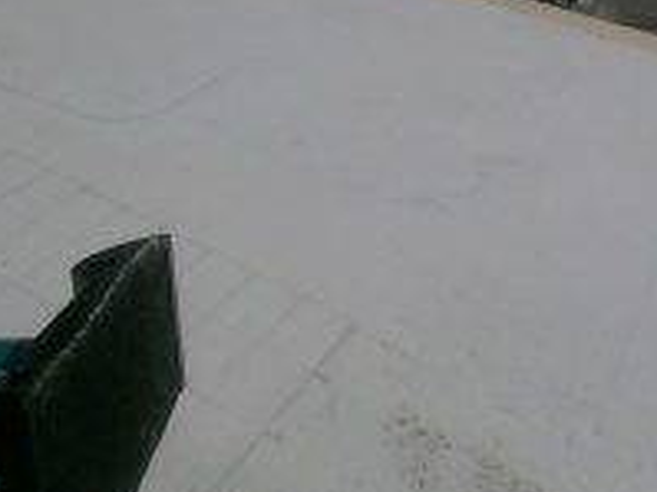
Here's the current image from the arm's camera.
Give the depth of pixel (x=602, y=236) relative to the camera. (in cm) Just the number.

26.2

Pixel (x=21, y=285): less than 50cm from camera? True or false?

true

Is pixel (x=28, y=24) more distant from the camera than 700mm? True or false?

false

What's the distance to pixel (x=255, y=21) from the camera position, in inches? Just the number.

15.1

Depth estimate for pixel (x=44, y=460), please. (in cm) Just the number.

6.3

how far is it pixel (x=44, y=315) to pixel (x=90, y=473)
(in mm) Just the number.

162

